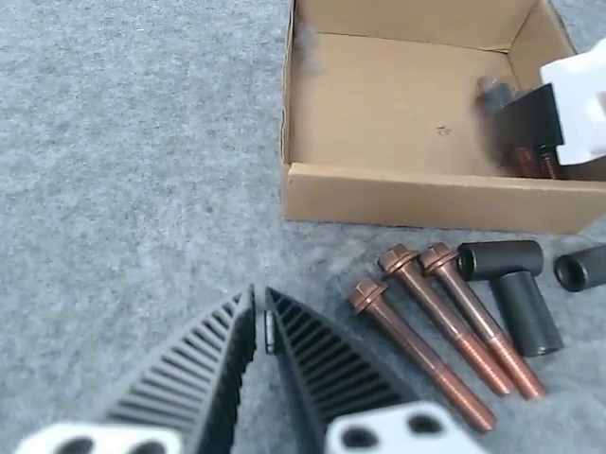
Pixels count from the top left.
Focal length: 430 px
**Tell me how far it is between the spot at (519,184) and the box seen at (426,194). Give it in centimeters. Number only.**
3.7

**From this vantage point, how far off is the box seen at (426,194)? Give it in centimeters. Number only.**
17.8

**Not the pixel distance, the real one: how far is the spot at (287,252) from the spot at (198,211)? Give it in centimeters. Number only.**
4.8

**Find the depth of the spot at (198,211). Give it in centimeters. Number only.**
20.6

